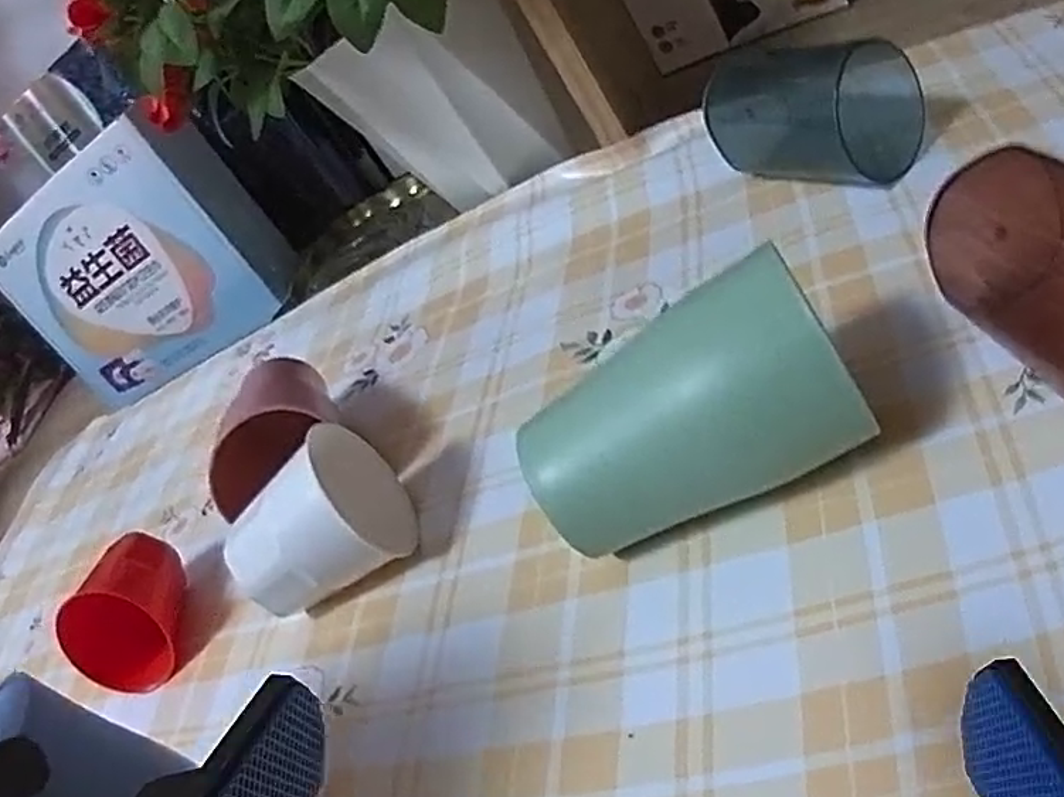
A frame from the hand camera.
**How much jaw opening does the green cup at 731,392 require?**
Around 6.1 cm.

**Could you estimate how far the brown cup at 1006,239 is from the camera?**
Around 24.6 cm.

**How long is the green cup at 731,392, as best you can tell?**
Around 10.5 cm.

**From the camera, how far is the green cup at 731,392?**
Around 26.0 cm.

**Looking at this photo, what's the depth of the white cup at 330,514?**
Around 32.6 cm.

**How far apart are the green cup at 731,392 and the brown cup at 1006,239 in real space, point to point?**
Around 9.8 cm.

